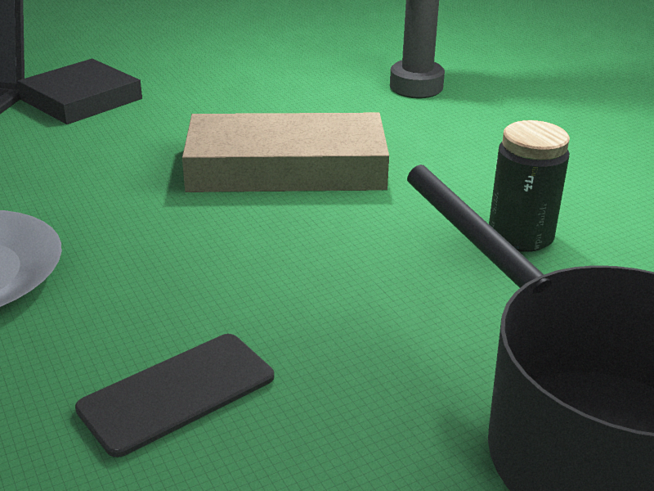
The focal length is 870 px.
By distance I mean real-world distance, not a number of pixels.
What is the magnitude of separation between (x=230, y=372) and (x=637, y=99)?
0.848m

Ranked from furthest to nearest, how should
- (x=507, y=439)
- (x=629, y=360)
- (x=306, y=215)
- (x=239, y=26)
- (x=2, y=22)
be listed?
(x=239, y=26) → (x=2, y=22) → (x=306, y=215) → (x=629, y=360) → (x=507, y=439)

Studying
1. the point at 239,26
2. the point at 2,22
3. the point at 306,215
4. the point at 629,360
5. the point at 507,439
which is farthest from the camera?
the point at 239,26

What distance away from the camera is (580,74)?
4.610 ft

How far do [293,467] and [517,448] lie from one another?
0.573 ft

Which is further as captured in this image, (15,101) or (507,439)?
(15,101)

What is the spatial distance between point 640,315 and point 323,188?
1.449 ft

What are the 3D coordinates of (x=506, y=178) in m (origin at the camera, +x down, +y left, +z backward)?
(-0.070, -0.189, -0.921)

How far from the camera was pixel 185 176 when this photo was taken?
1.050m

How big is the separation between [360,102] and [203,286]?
1.661 ft

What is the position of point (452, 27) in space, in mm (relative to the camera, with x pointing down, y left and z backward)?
(-397, -229, -1591)

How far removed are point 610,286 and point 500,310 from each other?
0.492 feet

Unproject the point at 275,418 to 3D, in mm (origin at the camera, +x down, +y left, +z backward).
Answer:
(146, 43, -737)

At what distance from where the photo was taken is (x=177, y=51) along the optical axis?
1468 millimetres

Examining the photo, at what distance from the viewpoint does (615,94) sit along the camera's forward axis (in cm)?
133.6

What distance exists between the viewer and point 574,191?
1077 mm

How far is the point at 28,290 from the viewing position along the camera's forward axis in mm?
855

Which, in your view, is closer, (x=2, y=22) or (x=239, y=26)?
(x=2, y=22)

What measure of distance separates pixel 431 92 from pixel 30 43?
2.290 feet

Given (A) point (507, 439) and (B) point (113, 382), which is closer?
(A) point (507, 439)

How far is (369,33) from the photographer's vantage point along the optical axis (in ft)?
5.116

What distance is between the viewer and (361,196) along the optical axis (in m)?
1.059

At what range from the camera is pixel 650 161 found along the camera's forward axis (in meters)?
1.147
